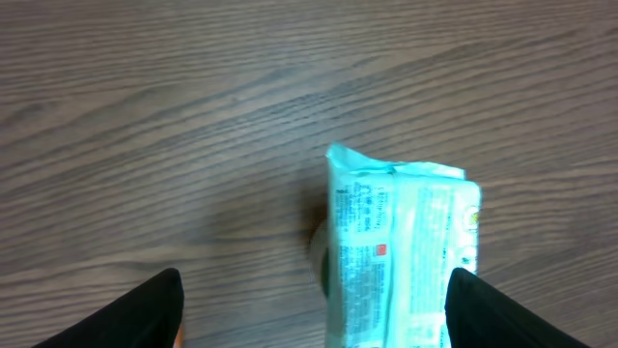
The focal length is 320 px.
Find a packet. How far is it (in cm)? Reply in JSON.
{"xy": [402, 225], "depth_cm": 14.6}
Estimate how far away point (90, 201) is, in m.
0.23
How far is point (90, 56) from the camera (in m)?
0.23
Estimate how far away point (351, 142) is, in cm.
25.4
